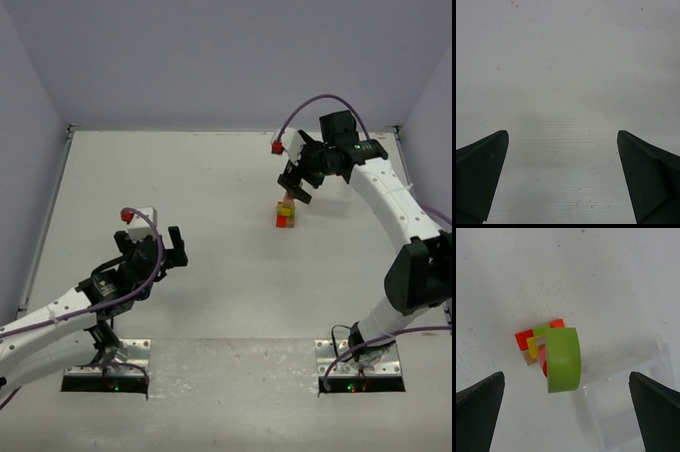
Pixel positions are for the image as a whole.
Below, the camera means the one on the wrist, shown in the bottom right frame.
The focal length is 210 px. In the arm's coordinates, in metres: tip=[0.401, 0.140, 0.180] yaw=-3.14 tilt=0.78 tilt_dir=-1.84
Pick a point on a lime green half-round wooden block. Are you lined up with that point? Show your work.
Lime green half-round wooden block: at (563, 359)
Going straight down, the gripper lands at: (565, 368)
Offset right in the image ≈ -0.002 m
Offset up in the image ≈ 0.007 m
Image right, in the arm's axes = (cos(yaw), sin(yaw)) = (cos(-3.14), sin(-3.14)) = (-1.000, -0.002)
Image up, in the arm's axes = (-sin(yaw), cos(yaw)) = (0.002, -1.000)
Move = offset right · image right + offset up · image up = -0.002 · (-1.000, -0.002) + 0.007 · (0.002, -1.000) = (0.002, -0.007) m
Target = tip + move = (0.401, 0.140) + (0.002, -0.007) = (0.403, 0.133) m
Length of the move = √(0.002² + (-0.007)²) = 0.007 m
Lined up (within 0.02 m)? 0.007 < 0.02, so yes
